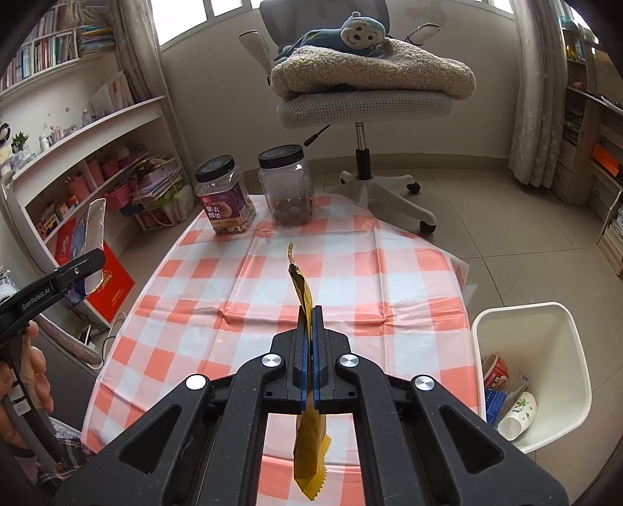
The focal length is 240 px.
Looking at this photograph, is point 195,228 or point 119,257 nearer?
point 195,228

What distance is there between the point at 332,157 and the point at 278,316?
1.153 metres

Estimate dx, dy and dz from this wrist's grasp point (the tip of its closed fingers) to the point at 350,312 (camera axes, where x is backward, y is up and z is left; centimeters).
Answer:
(-20.4, -4.5, -5.4)

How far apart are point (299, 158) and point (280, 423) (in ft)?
1.442

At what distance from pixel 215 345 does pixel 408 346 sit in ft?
0.906

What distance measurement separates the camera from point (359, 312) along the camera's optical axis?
329mm

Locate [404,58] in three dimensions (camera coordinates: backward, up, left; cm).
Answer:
(-40.6, 48.1, -22.8)

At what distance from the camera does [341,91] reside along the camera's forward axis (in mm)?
479

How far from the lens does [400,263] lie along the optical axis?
38.1 cm

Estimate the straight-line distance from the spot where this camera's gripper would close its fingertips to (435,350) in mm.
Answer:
223

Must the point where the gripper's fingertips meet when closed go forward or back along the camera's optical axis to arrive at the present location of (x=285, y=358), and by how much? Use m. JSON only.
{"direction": "back", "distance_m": 0.045}

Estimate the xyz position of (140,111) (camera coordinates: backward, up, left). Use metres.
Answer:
(-0.849, 0.750, 0.899)

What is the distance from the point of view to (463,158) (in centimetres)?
112.7

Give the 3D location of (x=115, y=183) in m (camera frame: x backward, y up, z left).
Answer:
(-1.041, 0.431, 1.188)

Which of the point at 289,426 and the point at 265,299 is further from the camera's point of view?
the point at 265,299

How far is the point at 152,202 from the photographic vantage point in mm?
1104

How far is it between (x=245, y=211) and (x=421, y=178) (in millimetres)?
1009

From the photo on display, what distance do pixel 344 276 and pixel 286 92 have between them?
0.461 m

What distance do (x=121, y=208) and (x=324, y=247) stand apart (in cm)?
142.3

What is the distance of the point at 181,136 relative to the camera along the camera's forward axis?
111.3 centimetres

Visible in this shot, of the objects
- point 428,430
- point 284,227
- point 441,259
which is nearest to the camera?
point 428,430

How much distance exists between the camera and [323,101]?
45.5cm

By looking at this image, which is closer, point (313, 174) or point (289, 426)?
point (289, 426)

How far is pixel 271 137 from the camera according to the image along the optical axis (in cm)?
123.1

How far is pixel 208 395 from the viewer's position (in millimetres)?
62

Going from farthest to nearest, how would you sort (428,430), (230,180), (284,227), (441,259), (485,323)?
(284,227) → (230,180) → (441,259) → (485,323) → (428,430)

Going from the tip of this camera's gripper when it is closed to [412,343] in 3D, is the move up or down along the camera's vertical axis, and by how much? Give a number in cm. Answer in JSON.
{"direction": "down", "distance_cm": 7.8}
